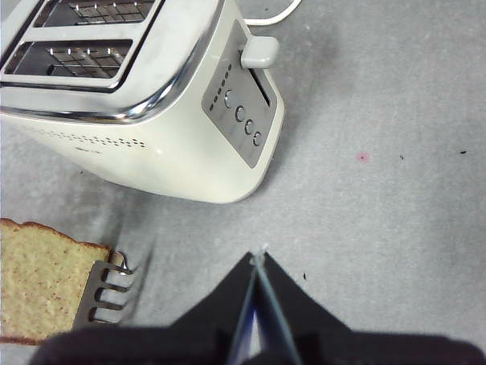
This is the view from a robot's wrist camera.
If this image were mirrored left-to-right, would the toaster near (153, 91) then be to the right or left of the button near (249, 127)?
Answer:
right
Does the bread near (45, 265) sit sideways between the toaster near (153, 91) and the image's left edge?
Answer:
yes
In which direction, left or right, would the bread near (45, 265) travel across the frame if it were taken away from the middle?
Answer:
left
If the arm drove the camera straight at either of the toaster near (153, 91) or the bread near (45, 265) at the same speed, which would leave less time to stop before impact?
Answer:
the toaster
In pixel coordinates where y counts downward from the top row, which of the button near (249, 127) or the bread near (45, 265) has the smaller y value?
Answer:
the button
